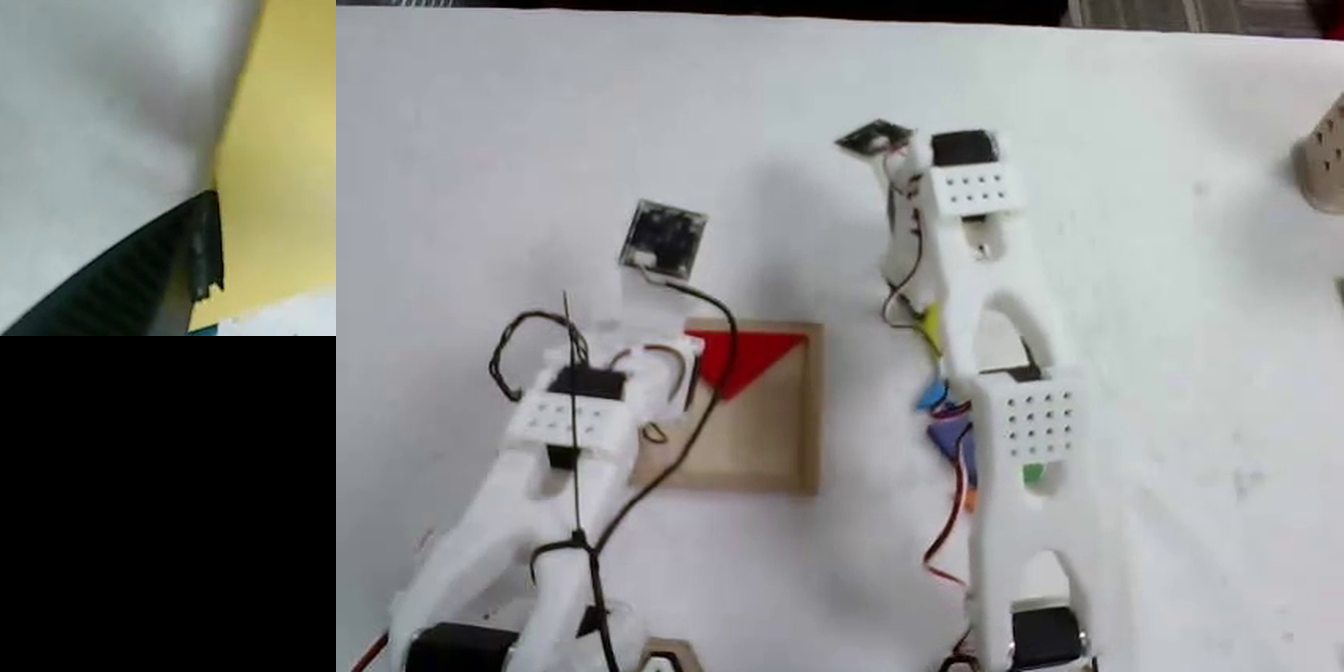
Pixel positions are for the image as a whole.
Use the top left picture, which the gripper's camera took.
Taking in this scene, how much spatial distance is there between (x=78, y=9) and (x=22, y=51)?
0.046 ft

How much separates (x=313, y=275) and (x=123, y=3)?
6.1cm

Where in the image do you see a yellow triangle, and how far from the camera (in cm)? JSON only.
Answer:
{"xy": [332, 149], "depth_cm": 11.2}

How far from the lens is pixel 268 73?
10.9 cm

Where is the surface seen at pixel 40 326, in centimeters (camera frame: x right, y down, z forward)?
(-1.7, 2.2, 9.5)

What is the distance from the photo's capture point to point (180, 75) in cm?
11.7

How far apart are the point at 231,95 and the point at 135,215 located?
3.5 centimetres

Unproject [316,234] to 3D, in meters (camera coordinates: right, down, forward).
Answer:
(0.027, 0.012, 0.121)

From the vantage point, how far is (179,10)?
0.111 meters

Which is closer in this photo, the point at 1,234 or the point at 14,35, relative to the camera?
the point at 14,35

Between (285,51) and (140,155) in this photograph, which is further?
(140,155)

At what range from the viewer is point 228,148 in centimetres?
11.8

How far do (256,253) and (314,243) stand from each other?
0.011 metres

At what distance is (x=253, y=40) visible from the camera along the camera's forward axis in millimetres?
109

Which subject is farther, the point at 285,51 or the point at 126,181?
the point at 126,181

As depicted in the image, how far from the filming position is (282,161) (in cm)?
11.6

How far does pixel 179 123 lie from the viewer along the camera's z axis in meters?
0.123

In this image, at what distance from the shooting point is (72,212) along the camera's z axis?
0.139 m
